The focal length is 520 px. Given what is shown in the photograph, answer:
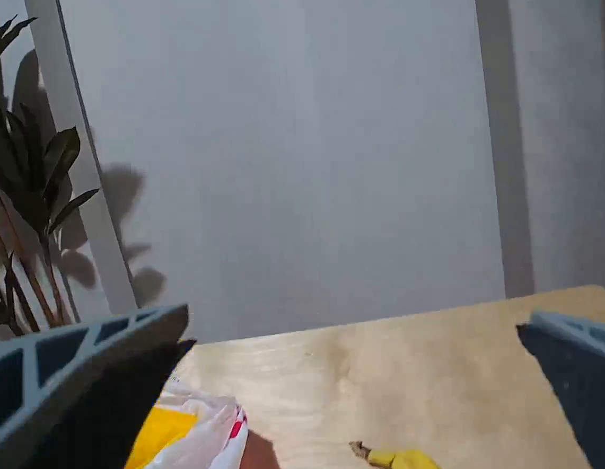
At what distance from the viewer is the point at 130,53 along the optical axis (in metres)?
1.655

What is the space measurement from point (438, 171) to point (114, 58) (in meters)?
1.117

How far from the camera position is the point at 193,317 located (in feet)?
6.449

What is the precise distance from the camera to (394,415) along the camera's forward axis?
1.657 ft

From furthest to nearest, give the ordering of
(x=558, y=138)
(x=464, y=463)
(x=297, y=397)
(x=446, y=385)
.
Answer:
(x=558, y=138), (x=297, y=397), (x=446, y=385), (x=464, y=463)

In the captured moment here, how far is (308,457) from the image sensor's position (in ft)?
1.571

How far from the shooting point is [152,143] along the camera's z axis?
1753 millimetres

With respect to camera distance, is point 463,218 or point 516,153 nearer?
point 463,218

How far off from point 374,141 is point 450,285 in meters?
0.542

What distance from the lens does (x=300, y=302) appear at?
1.909 m

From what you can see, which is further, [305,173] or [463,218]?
[305,173]

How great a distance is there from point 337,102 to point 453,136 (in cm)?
36.5

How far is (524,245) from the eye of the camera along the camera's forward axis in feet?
5.892

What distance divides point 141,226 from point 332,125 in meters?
0.797

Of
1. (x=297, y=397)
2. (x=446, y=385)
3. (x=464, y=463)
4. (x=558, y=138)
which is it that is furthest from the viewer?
(x=558, y=138)

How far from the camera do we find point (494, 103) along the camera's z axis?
1635mm

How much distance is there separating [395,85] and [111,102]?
3.120 feet

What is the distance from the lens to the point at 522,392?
48.8 cm

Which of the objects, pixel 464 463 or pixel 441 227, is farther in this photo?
pixel 441 227

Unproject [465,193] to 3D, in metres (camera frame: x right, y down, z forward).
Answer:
(0.500, -0.117, 1.553)

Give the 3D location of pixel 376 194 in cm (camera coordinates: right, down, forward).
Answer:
(22.2, -11.8, 157.9)

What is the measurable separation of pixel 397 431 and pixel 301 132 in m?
1.322

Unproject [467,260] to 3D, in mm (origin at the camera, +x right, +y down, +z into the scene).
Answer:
(523, 95, 1630)
